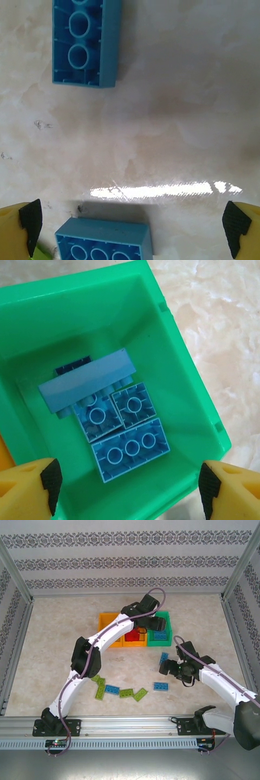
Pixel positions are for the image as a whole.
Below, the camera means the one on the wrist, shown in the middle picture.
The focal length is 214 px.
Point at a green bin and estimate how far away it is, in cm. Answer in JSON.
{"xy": [66, 320], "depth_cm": 15.6}
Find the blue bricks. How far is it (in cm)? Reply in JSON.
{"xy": [130, 449], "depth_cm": 17.7}
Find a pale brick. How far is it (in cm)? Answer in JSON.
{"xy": [87, 380], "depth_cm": 13.8}
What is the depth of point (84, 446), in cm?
18.5
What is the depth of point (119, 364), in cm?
14.6
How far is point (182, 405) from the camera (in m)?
0.16
